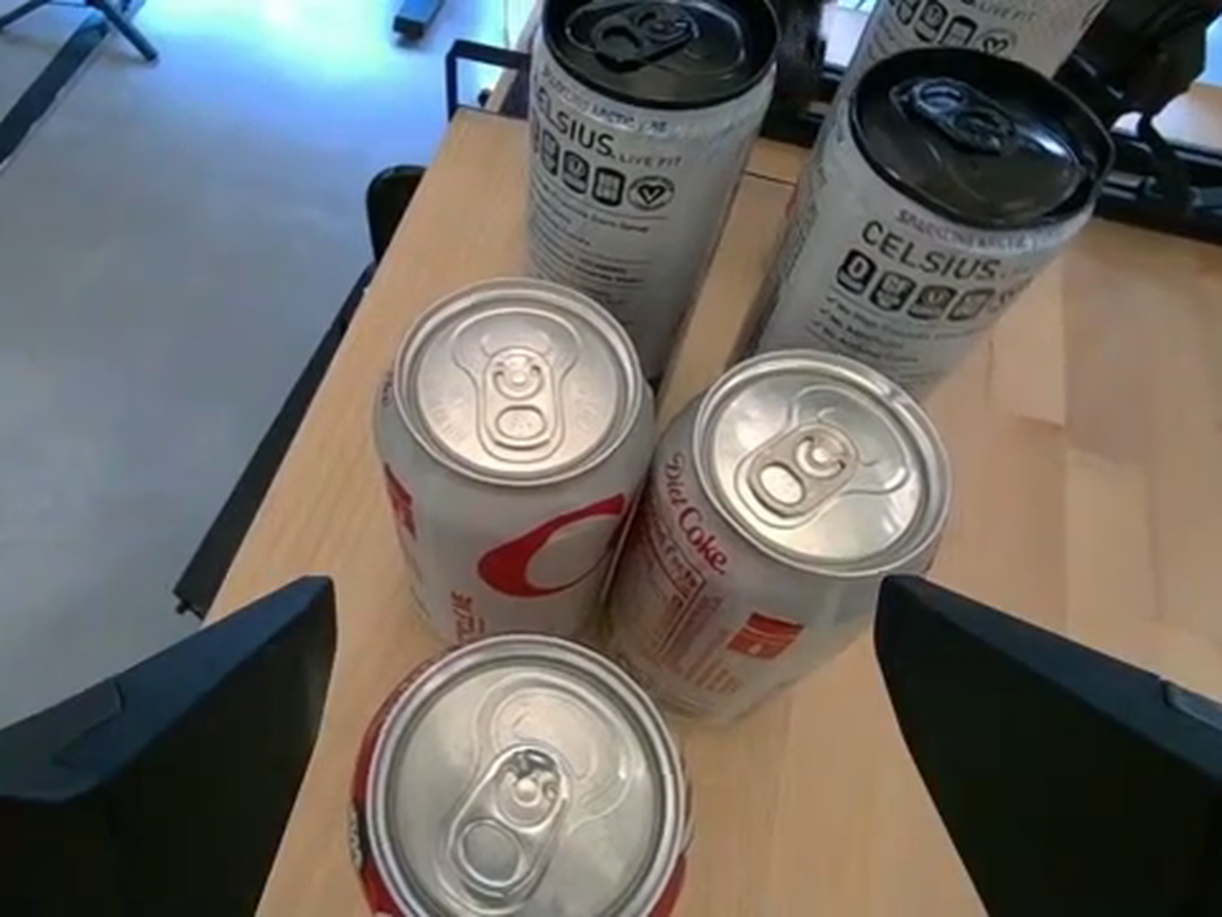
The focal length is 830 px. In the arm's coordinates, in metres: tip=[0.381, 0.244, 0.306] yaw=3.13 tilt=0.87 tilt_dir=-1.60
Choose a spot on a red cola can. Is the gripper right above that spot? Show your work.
Red cola can: at (518, 790)
Where the gripper would land: (574, 693)
Error right in the picture ≈ -0.010 m
Error up in the picture ≈ -0.017 m
Picture right, in the arm's axes = (cos(yaw), sin(yaw)) = (cos(3.13), sin(3.13)) = (-1.000, 0.012)
Picture up, in the arm's axes = (-sin(yaw), cos(yaw)) = (-0.012, -1.000)
Move = error right × picture right + error up × picture up = -0.010 × (-1.000, 0.012) + (-0.017) × (-0.012, -1.000) = (0.010, 0.017) m
Target = tip + move = (0.381, 0.244) + (0.010, 0.017) = (0.391, 0.261) m
Distance to move = √(0.010² + 0.017²) = 0.01972 m
Lined up (within 0.02 m)? 0.01972 < 0.02, so yes
